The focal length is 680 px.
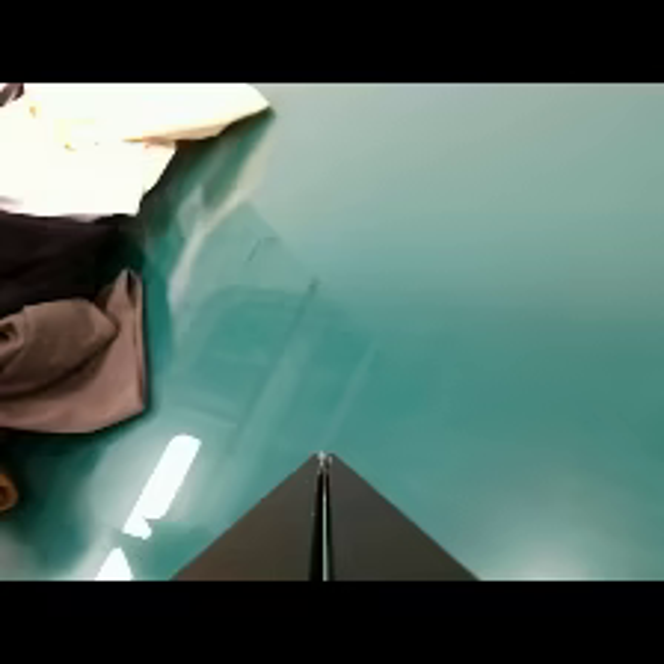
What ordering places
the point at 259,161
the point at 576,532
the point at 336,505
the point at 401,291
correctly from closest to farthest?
the point at 336,505 → the point at 576,532 → the point at 401,291 → the point at 259,161

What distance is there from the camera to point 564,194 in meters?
0.400

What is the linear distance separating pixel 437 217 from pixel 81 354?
1.054ft

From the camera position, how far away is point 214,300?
1.777ft

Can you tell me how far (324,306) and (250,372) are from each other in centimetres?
6.9

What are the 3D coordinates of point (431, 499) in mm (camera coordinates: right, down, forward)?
(73, 67, 347)

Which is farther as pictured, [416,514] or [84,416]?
[84,416]

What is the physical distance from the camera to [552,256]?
381 millimetres

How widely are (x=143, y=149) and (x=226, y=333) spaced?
26.6cm

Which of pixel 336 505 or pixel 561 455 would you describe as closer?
pixel 336 505

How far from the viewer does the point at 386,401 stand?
0.395 m

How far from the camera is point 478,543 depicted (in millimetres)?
322

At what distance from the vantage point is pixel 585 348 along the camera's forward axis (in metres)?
0.341

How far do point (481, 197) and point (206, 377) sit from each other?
22.8cm

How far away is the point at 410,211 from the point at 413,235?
0.023 metres

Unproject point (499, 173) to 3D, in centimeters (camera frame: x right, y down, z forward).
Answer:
(13.5, -12.6, 43.7)

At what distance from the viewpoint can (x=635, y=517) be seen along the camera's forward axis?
0.947 feet

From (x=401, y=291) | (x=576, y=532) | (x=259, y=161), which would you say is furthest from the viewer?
(x=259, y=161)

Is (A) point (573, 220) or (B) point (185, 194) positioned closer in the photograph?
(A) point (573, 220)

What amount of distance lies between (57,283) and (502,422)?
0.421m

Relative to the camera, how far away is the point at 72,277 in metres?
0.617

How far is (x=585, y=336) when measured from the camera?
345 mm

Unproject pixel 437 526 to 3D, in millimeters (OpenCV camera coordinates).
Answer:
(74, 78, 338)
